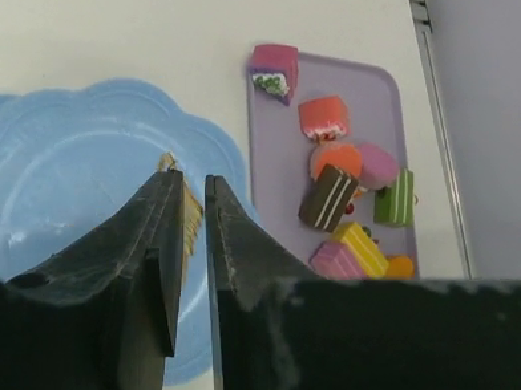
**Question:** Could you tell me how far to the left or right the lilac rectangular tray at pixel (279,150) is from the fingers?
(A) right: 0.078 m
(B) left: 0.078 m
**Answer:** (A)

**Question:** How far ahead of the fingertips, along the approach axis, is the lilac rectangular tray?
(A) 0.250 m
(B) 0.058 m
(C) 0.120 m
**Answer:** (A)

